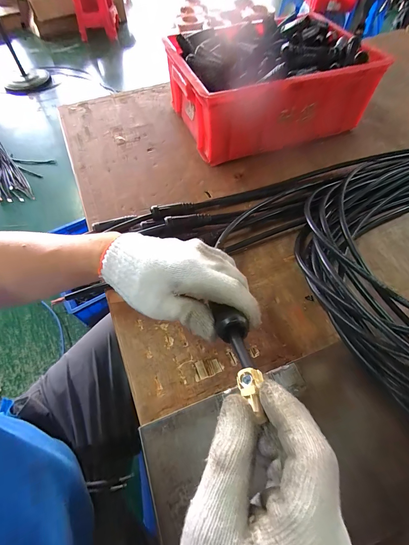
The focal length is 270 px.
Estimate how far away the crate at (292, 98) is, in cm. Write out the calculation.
Edges: (165, 51), (393, 61)
Actual span ≈ 49.9 cm
Span in pixels = √((393 - 165)² + (61 - 51)²) = 228 px
Depth = focal length · actual span / span in pixels = 270 · 49.9 / 228 = 59.1 cm
